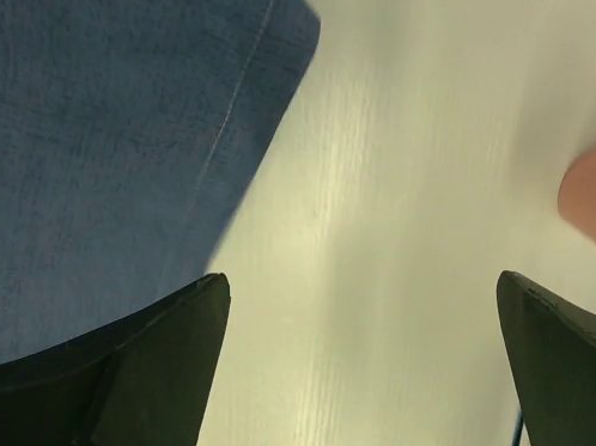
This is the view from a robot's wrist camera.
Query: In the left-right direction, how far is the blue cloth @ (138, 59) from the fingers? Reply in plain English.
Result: 9.8 centimeters to the left, more or less.
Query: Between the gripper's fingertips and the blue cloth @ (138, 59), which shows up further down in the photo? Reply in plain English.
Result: The gripper's fingertips are further down in the photo.
